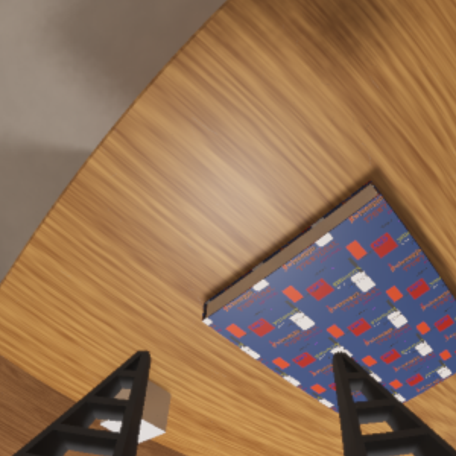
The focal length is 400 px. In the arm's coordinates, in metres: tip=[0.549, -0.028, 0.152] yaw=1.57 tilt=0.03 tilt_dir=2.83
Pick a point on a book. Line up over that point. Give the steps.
Book: pixel (348, 306)
Where the gripper would land: (241, 190)
Gap right in the picture ≈ 0.081 m
Gap up in the picture ≈ -0.086 m
Picture right, in the arm's axes = (cos(yaw), sin(yaw)) = (cos(1.57), sin(1.57)) = (0.001, 1.000)
Picture up, in the arm's axes = (-sin(yaw), cos(yaw)) = (-1.000, 0.001)
Move = gap right × picture right + gap up × picture up = 0.081 × (0.001, 1.000) + (-0.086) × (-1.000, 0.001) = (0.086, 0.081) m
New position = tip + move = (0.549, -0.028) + (0.086, 0.081) = (0.635, 0.053) m
Distance to move = √(0.086² + 0.081²) = 0.118 m
Lined up before moving (within 0.02 m)? 0.118 ≥ 0.02, so no
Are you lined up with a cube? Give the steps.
Cube: pixel (151, 412)
Where the gripper would land: (241, 190)
Gap right in the picture ≈ -0.085 m
Gap up in the picture ≈ -0.216 m
Picture right, in the arm's axes = (cos(yaw), sin(yaw)) = (cos(1.57), sin(1.57)) = (0.001, 1.000)
Picture up, in the arm's axes = (-sin(yaw), cos(yaw)) = (-1.000, 0.001)
Move = gap right × picture right + gap up × picture up = -0.085 × (0.001, 1.000) + (-0.216) × (-1.000, 0.001) = (0.216, -0.085) m
New position = tip + move = (0.549, -0.028) + (0.216, -0.085) = (0.765, -0.113) m
Distance to move = √(0.216² + (-0.085)²) = 0.232 m
Lined up (within 0.02 m)? 0.232 ≥ 0.02, so no
